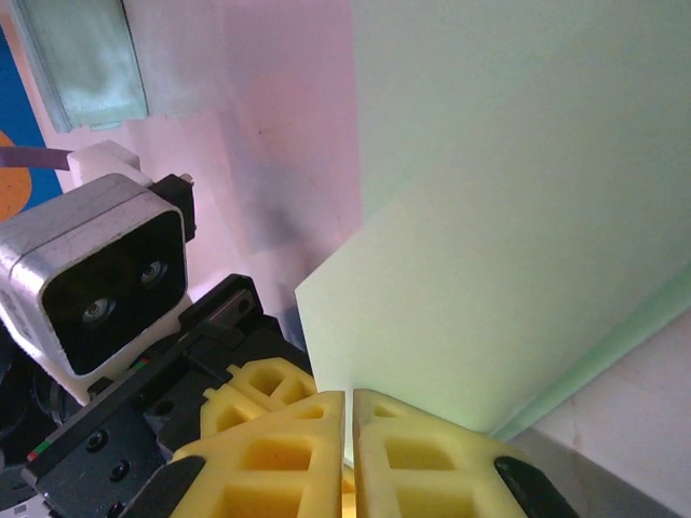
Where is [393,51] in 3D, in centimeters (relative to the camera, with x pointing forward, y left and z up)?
(8.2, -1.0, 4.0)

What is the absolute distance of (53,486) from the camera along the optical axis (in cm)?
11.5

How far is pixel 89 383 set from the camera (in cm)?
14.2

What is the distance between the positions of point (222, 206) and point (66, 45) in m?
0.275

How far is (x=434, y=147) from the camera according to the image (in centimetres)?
7.9

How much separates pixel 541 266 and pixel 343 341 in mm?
47

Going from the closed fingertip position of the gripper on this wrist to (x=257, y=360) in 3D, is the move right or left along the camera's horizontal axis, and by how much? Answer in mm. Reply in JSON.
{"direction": "left", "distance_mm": 31}

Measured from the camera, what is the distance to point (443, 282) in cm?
7.3

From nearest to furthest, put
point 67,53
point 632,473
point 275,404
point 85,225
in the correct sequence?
point 632,473, point 85,225, point 275,404, point 67,53

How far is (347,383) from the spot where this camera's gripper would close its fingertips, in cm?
0.6

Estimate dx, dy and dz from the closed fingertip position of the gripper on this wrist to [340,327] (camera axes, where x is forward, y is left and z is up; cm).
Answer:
(0.0, 0.2, 1.8)

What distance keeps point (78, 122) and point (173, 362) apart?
0.399 meters

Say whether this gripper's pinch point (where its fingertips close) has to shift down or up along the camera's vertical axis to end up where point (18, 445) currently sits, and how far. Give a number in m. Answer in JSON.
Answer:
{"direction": "down", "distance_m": 0.051}

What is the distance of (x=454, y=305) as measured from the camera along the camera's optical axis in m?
0.072

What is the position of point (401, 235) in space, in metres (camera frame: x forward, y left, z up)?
(0.082, -0.011, 0.004)

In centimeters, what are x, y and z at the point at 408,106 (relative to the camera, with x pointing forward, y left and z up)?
(8.2, -1.3, 3.0)

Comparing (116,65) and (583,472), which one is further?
(116,65)

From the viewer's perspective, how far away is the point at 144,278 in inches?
4.72

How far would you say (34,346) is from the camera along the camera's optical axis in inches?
4.62

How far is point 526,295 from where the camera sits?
0.062m

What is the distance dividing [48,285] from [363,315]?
2.72 inches

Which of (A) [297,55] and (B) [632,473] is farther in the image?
(A) [297,55]

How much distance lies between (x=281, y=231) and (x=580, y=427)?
13.0 cm

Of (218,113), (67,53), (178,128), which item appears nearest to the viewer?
(218,113)

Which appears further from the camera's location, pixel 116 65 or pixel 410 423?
pixel 116 65

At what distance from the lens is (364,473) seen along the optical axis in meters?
0.061
